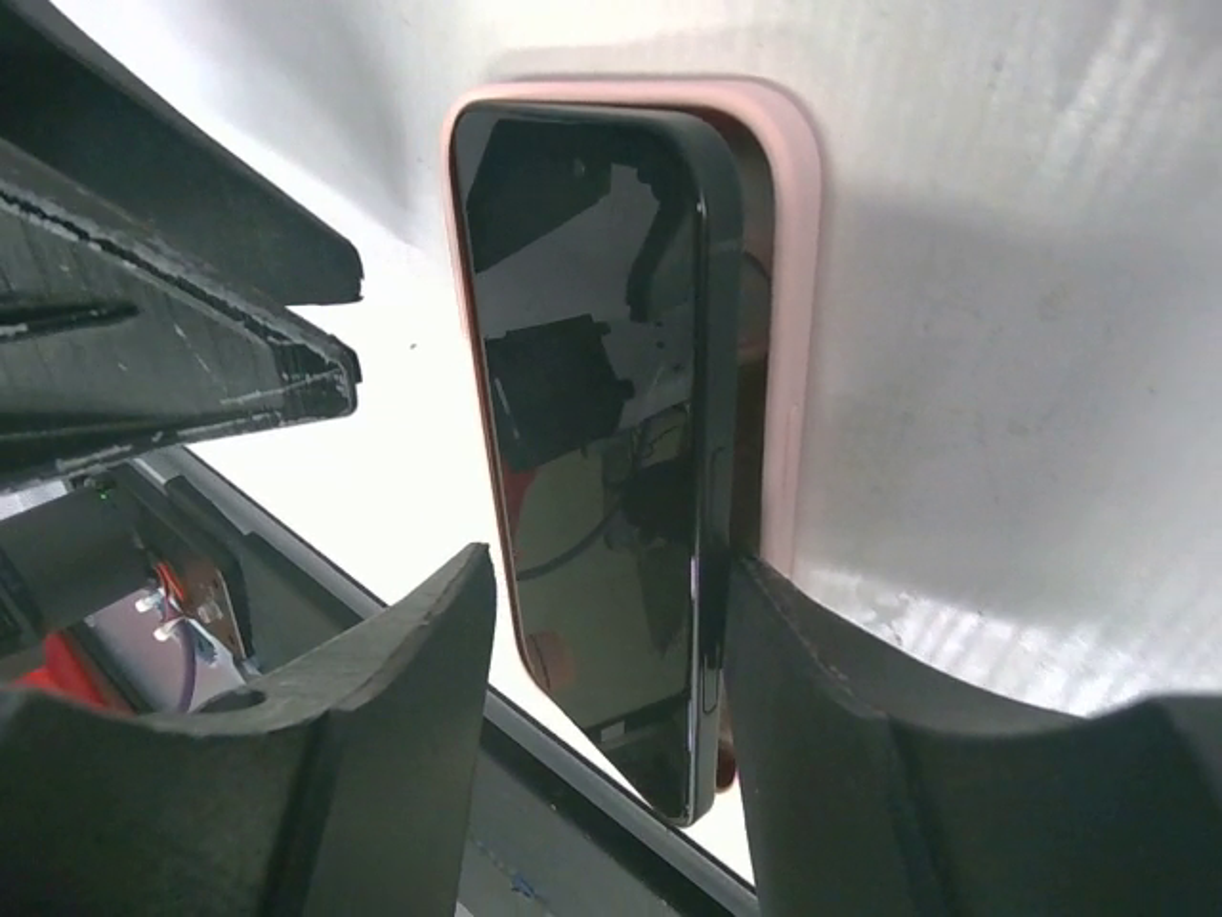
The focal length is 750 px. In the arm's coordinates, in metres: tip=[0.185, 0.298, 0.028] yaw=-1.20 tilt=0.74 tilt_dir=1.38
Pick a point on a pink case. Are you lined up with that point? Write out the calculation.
Pink case: at (783, 287)
Spot straight below the gripper: (606, 556)
Gap right in the picture ≈ 0.027 m
Gap up in the picture ≈ 0.057 m
Picture right, in the arm's axes = (cos(yaw), sin(yaw)) = (cos(-1.20), sin(-1.20)) = (0.362, -0.932)
Picture up, in the arm's axes = (-sin(yaw), cos(yaw)) = (0.932, 0.362)
Move = gap right × picture right + gap up × picture up = 0.027 × (0.362, -0.932) + 0.057 × (0.932, 0.362) = (0.063, -0.005) m
Target = tip + move = (0.185, 0.298) + (0.063, -0.005) = (0.248, 0.293) m
Length of the move = √(0.063² + (-0.005)²) = 0.063 m
Lined up (within 0.02 m)? 0.063 ≥ 0.02, so no
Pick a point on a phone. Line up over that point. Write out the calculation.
Phone: at (592, 440)
Spot straight below the gripper: (606, 556)
Gap right in the picture ≈ -0.002 m
Gap up in the picture ≈ 0.025 m
Picture right, in the arm's axes = (cos(yaw), sin(yaw)) = (cos(-1.20), sin(-1.20)) = (0.362, -0.932)
Picture up, in the arm's axes = (-sin(yaw), cos(yaw)) = (0.932, 0.362)
Move = gap right × picture right + gap up × picture up = -0.002 × (0.362, -0.932) + 0.025 × (0.932, 0.362) = (0.023, 0.011) m
Target = tip + move = (0.185, 0.298) + (0.023, 0.011) = (0.208, 0.309) m
Length of the move = √(0.023² + 0.011²) = 0.025 m
Lined up before the move (within 0.02 m)? 0.025 ≥ 0.02, so no
